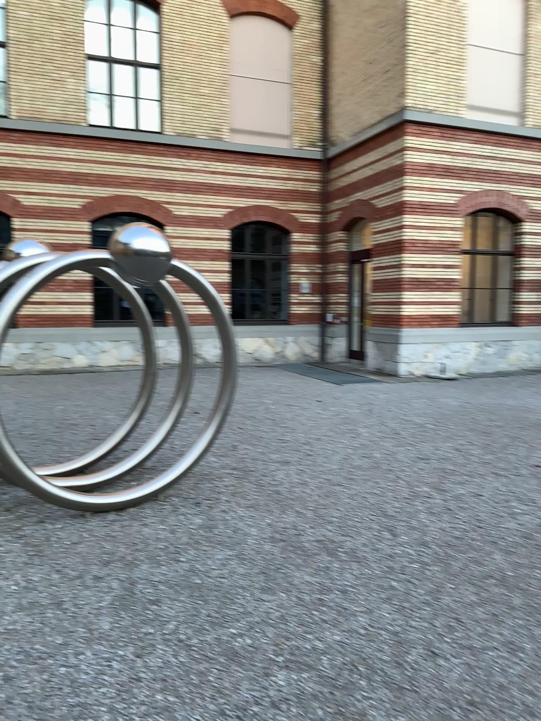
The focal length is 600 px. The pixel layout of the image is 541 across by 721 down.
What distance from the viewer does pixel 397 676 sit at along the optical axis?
260 cm

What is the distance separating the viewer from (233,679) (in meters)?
2.56

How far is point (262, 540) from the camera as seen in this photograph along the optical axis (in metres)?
3.98

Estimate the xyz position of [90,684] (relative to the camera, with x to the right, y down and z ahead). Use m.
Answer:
(-0.75, 1.39, 2.52)

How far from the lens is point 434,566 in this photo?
3643mm

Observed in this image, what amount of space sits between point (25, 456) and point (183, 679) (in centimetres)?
296

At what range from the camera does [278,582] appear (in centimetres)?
341

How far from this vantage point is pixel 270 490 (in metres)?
4.93

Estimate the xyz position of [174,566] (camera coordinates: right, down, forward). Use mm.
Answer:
(-569, 1284, 3604)

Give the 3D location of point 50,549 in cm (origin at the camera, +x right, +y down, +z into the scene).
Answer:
(-139, 125, 382)

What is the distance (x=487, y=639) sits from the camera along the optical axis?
288 cm

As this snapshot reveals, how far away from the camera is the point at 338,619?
3.03 meters

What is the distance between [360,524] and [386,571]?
28.4 inches

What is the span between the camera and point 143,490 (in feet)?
15.7

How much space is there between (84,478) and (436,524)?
9.02 feet
